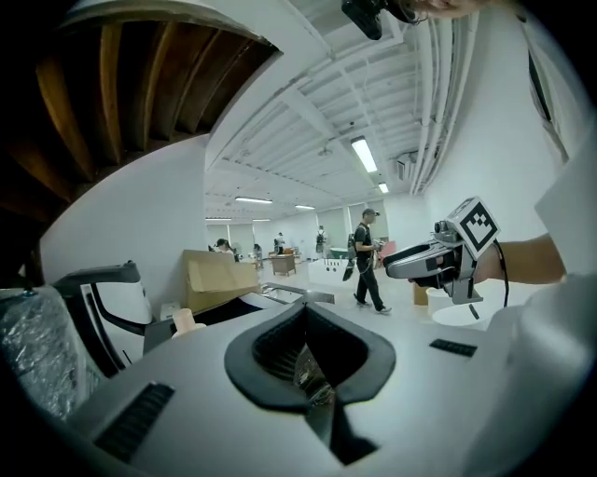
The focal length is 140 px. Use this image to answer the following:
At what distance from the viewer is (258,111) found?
3.380 feet

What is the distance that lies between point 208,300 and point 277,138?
213.8cm

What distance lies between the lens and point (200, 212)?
4.440ft

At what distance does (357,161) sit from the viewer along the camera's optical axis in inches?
90.71

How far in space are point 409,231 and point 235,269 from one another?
514.6cm

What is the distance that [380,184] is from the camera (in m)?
3.426

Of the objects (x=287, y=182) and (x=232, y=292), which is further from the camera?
(x=287, y=182)

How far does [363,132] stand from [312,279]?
12.071 feet

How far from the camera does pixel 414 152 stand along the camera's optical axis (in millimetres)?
2099

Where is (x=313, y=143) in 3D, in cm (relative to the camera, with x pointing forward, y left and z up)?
(201.3, -22.6, 148.0)

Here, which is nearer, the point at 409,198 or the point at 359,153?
the point at 359,153

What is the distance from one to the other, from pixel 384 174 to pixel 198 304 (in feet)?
14.534

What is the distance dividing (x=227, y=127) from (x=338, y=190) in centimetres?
389.8

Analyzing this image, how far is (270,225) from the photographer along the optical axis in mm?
5481

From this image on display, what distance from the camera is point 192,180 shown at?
4.128 ft

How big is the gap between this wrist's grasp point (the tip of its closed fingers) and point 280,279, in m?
4.658

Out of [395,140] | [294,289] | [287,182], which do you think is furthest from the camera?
[287,182]

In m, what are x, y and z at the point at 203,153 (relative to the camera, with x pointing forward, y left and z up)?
(1.332, 1.136, 0.983)

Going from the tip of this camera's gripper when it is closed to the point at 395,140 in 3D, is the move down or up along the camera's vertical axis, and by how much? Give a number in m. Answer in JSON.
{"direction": "up", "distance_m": 1.671}

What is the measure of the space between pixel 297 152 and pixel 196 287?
2393 mm

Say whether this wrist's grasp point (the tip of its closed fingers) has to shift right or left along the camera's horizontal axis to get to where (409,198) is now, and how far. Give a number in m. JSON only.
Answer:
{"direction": "right", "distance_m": 3.706}

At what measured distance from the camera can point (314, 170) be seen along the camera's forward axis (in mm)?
3006

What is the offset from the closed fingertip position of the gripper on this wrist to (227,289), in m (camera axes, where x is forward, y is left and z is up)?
(0.788, 0.523, -0.327)

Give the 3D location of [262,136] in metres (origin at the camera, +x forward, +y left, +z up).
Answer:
(1.708, 0.525, 1.410)

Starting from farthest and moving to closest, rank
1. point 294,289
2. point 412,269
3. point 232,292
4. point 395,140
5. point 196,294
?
point 395,140 > point 294,289 > point 232,292 > point 196,294 > point 412,269

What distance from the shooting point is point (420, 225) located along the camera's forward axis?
3806 millimetres

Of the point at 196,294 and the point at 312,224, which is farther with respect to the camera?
the point at 312,224
